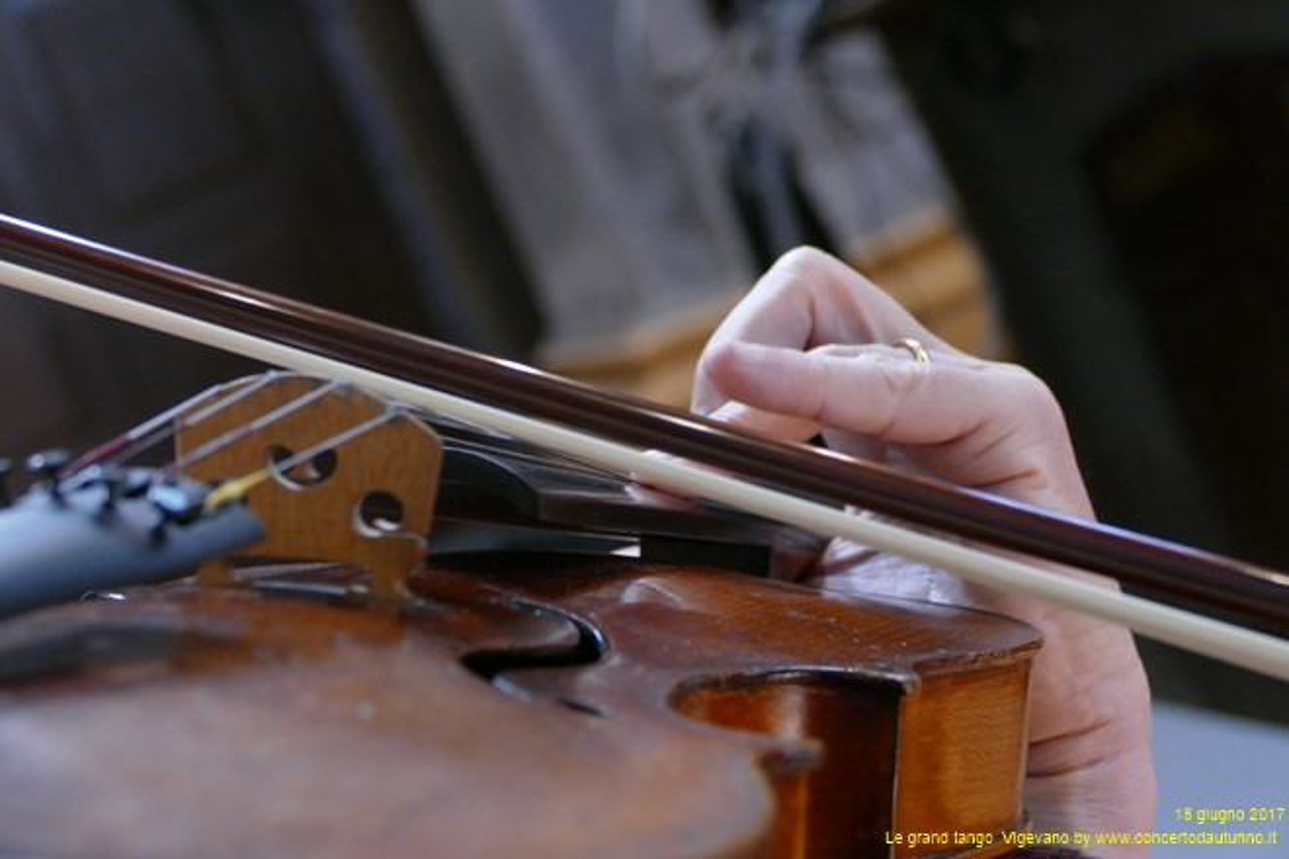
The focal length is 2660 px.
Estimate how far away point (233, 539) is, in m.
0.40
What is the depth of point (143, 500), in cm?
40.3
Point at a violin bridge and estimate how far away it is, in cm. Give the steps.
Position in the image: (319, 473)
Edge pixels: (184, 412), (428, 526)
Size in pixels = √((428 - 184)² + (526 - 412)²) = 269 px
True size ≈ 4.2 cm
Depth = focal length × true size / size in pixels = 2660 × 4.2 / 269 = 41.5 cm
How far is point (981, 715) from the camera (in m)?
0.44
